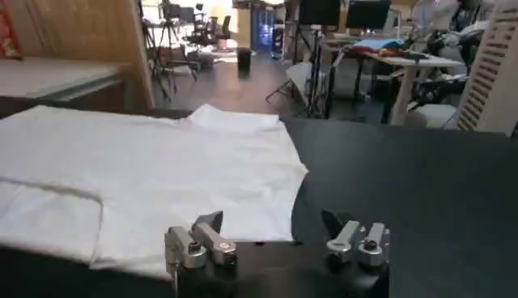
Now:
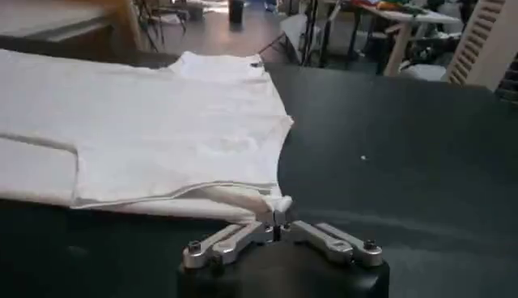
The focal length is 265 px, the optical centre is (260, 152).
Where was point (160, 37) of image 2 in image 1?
[173, 87]
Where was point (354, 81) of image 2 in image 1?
[363, 132]
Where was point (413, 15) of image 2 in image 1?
[415, 61]
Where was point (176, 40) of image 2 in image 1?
[188, 89]
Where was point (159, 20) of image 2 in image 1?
[171, 71]
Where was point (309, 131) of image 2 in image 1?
[318, 194]
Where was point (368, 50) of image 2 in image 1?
[374, 92]
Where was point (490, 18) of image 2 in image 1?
[494, 61]
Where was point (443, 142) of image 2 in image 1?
[470, 202]
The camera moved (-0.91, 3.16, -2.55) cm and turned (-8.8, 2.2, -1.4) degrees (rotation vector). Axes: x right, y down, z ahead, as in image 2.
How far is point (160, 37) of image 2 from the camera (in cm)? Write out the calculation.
In image 1: (173, 87)
Lens distortion: small
Without the rotation = (173, 87) rotated by (8.8, -2.2, 1.4) degrees = (159, 38)
Shift in x = 159 - 160 = -1 px, too small to triangulate
Estimated depth ≈ 370.2 cm
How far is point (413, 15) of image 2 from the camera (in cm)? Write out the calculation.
In image 1: (415, 61)
Lens distortion: small
Without the rotation = (415, 61) rotated by (8.8, -2.2, 1.4) degrees = (414, 19)
Shift in y = 19 - 15 = 4 px, too small to triangulate
Estimated depth ≈ 126.7 cm
